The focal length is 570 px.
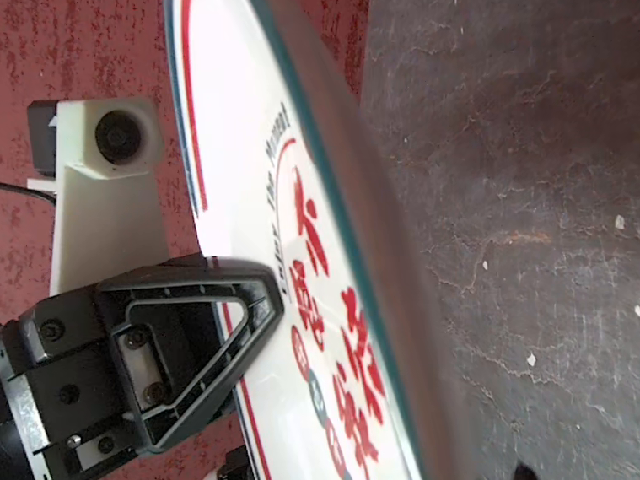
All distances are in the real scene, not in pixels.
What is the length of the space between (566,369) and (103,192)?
0.836 feet

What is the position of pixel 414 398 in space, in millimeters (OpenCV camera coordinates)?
(11, 16, 62)

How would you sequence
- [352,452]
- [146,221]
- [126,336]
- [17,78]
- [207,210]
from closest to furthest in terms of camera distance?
[352,452] < [207,210] < [126,336] < [146,221] < [17,78]

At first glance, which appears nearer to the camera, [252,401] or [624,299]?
[252,401]

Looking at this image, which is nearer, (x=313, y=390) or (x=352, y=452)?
(x=352, y=452)

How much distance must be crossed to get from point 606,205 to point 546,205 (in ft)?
0.17

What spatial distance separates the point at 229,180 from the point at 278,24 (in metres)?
0.13

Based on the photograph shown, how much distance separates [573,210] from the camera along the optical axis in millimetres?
310

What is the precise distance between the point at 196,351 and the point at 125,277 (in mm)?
40

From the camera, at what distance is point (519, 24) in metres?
0.36

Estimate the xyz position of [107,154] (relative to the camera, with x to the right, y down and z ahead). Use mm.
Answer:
(-86, -36, 274)

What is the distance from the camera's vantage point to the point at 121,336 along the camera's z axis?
9.92 inches

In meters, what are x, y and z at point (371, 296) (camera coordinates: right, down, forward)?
(0.006, 0.006, 0.064)

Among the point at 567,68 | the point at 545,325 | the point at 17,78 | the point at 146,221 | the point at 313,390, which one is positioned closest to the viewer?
the point at 313,390

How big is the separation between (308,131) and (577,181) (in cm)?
28.1

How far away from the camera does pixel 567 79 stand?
314 mm

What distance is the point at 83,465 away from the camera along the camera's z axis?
251 millimetres

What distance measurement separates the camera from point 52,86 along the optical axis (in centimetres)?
67.8

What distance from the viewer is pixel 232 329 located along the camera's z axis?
24.6 centimetres

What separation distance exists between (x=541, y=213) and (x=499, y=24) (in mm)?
139

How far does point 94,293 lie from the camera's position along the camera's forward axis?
0.835 ft

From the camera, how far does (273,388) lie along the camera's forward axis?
0.22 metres
